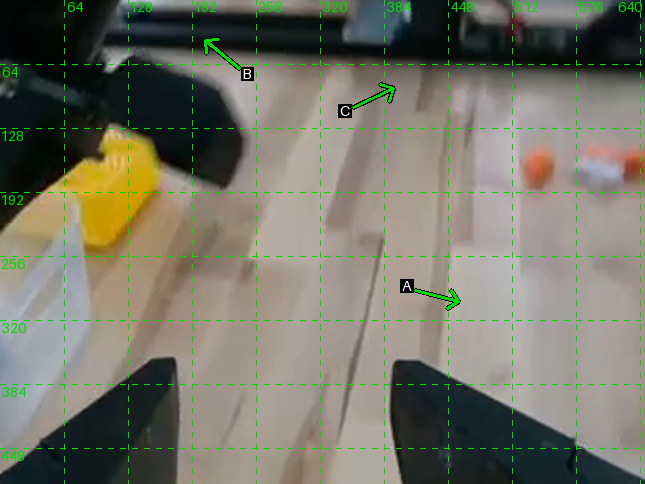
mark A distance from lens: 16.8 in
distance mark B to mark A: 17.2 in
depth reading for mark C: 25.6 in
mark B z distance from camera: 28.3 in
